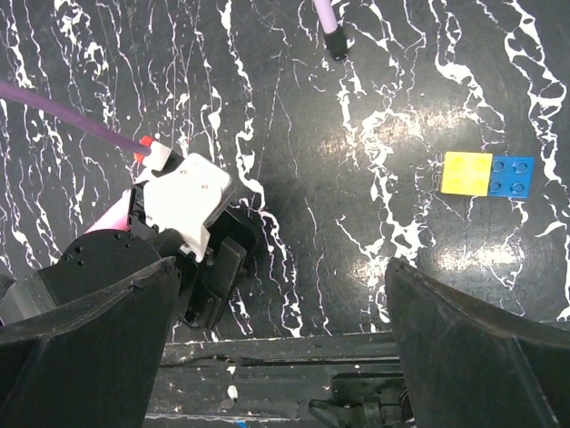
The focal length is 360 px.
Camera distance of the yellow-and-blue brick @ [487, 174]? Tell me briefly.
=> 10.4 inches.
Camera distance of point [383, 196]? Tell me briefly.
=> 13.6 inches.
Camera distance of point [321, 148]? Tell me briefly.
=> 14.2 inches.
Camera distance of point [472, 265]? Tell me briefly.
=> 12.8 inches.
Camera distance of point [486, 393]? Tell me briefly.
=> 2.9 inches.
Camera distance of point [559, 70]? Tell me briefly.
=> 11.5 inches.
